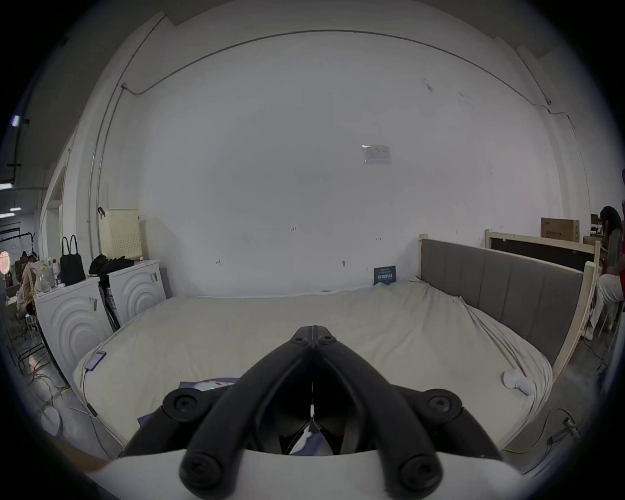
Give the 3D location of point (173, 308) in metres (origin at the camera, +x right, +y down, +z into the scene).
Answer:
(-0.978, 0.408, 1.018)

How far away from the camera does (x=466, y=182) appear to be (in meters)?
1.204

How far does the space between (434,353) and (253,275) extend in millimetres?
1252

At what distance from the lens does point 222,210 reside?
4.301ft

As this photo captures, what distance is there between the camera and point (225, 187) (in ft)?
4.223

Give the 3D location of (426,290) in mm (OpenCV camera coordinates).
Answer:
(691, 245, 974)

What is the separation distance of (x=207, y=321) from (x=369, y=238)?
3.915 feet

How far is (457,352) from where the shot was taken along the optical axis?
440mm

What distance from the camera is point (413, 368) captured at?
0.451 meters

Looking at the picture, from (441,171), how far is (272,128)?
4.638 feet

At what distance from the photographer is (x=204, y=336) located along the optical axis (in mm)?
725

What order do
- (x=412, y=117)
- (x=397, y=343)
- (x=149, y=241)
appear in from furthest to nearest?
(x=149, y=241) → (x=412, y=117) → (x=397, y=343)

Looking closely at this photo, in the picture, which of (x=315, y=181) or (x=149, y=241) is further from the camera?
(x=149, y=241)

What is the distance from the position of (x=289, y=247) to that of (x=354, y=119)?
44.22 inches

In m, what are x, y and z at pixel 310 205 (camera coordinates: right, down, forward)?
(-0.019, -0.317, 1.289)

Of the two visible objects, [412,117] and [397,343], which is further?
[412,117]

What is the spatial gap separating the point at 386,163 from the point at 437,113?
85.7 centimetres

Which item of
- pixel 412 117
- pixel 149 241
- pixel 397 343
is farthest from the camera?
pixel 149 241

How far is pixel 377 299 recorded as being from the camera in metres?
1.000

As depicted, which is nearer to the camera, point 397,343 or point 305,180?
point 397,343

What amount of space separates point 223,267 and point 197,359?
90.1cm

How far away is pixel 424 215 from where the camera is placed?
1.266m

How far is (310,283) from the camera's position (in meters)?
1.359
